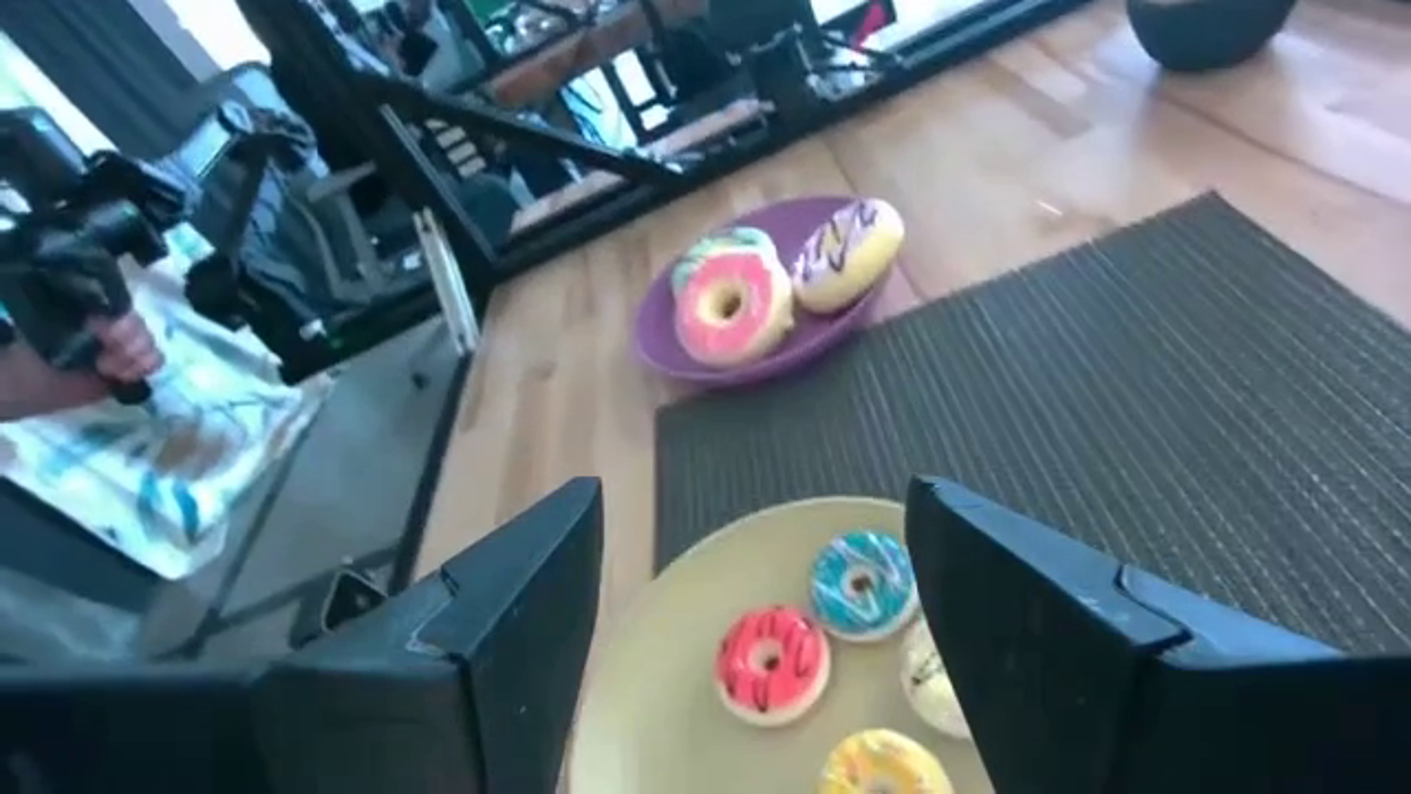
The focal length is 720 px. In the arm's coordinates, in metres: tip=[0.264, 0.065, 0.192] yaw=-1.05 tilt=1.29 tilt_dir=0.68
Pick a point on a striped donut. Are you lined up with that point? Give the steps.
Striped donut: pixel (843, 248)
Going straight down, the gripper lands: below the picture
Error right in the picture ≈ 0.010 m
Error up in the picture ≈ 0.324 m
Picture right, in the arm's axes = (cos(yaw), sin(yaw)) = (cos(-1.05), sin(-1.05)) = (0.498, -0.867)
Picture up, in the arm's axes = (-sin(yaw), cos(yaw)) = (0.867, 0.498)
Move = error right × picture right + error up × picture up = 0.010 × (0.498, -0.867) + 0.324 × (0.867, 0.498) = (0.286, 0.153) m
New position = tip + move = (0.264, 0.065) + (0.286, 0.153) = (0.550, 0.218) m
Distance to move = √(0.286² + 0.153²) = 0.324 m
Lined up (within 0.02 m)? 0.324 ≥ 0.02, so no
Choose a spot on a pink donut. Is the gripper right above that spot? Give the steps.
Pink donut: pixel (726, 298)
Going straight down, the gripper lands: below the picture
Error right in the picture ≈ -0.073 m
Error up in the picture ≈ 0.341 m
Picture right, in the arm's axes = (cos(yaw), sin(yaw)) = (cos(-1.05), sin(-1.05)) = (0.498, -0.867)
Picture up, in the arm's axes = (-sin(yaw), cos(yaw)) = (0.867, 0.498)
Move = error right × picture right + error up × picture up = -0.073 × (0.498, -0.867) + 0.341 × (0.867, 0.498) = (0.259, 0.233) m
New position = tip + move = (0.264, 0.065) + (0.259, 0.233) = (0.523, 0.298) m
Distance to move = √(0.259² + 0.233²) = 0.348 m
Lined up (within 0.02 m)? 0.348 ≥ 0.02, so no
